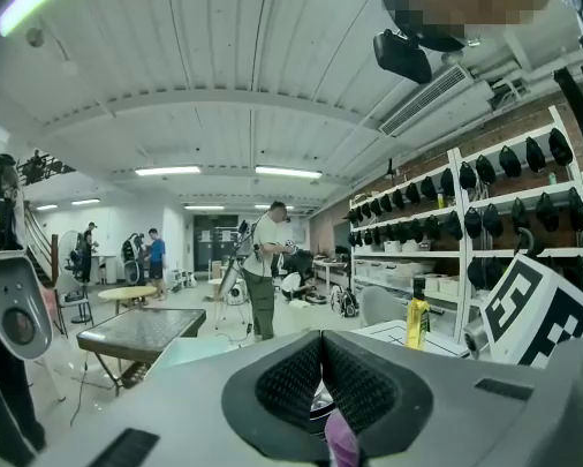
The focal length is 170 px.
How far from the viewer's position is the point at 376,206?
2.366 m

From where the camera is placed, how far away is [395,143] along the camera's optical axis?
2.610 metres

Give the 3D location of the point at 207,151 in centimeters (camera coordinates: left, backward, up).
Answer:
(159.1, -307.0, 153.8)

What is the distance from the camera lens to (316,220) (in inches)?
212.34

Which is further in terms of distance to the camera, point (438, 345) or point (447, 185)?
point (447, 185)

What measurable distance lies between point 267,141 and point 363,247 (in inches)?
96.19

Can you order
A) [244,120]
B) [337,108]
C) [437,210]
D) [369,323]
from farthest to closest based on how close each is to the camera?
[244,120] → [337,108] → [437,210] → [369,323]

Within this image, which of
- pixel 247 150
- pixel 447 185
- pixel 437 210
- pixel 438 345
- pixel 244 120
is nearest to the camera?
pixel 438 345

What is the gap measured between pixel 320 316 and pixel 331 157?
9.591 ft

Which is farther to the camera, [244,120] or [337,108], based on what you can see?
[244,120]

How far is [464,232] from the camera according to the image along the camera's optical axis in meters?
1.101

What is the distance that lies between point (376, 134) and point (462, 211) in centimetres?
163.5

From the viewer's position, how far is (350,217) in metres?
3.005

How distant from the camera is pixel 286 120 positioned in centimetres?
235.7

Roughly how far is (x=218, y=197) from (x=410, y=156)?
499.8 centimetres

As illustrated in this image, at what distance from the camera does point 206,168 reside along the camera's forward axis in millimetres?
3662

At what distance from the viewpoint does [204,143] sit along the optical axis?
2.809 metres

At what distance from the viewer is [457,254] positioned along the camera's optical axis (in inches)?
45.59

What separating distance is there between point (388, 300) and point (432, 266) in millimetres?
1231

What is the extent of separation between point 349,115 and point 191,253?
5.573m

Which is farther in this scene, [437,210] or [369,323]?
[437,210]

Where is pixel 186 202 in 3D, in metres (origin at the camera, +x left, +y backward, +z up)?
(3.263, -5.103, 0.982)

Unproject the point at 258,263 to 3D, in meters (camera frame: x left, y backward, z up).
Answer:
(0.350, -1.827, -0.312)
